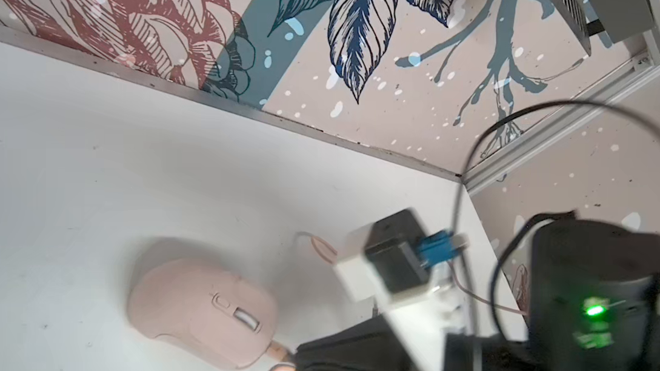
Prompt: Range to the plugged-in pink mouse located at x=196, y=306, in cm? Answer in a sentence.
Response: The plugged-in pink mouse located at x=196, y=306 is at a depth of 27.4 centimetres.

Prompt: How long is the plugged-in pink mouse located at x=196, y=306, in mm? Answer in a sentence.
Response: A ruler laid along the plugged-in pink mouse located at x=196, y=306 would read about 103 millimetres.

